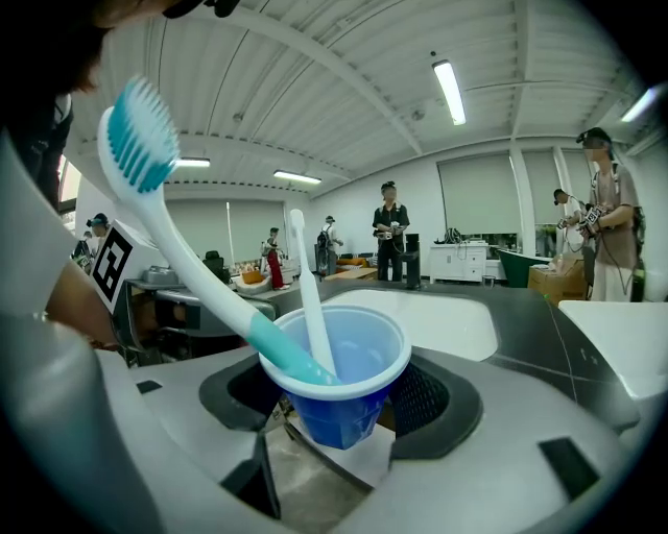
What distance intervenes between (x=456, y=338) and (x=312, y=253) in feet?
17.164

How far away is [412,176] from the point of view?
124.00 inches

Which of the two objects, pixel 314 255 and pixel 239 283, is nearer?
pixel 239 283

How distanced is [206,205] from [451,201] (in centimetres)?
588.6

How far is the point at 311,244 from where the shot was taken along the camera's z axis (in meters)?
5.589

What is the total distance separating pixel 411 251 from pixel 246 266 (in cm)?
476.7

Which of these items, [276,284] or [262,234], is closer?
[276,284]

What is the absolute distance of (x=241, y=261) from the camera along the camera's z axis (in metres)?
4.181

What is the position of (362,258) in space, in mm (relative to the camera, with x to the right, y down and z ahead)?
(684, -196, 3859)

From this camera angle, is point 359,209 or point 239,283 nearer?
point 239,283

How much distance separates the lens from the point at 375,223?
2.281m

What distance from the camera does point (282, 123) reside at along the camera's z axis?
186.7 cm

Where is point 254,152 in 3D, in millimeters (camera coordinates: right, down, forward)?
(-1404, -1970, 2220)

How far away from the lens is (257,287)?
356.1 cm

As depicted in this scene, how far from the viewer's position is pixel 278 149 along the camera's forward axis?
2500 mm

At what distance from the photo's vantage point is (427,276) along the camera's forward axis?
3.306m

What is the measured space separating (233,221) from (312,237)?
8.800ft
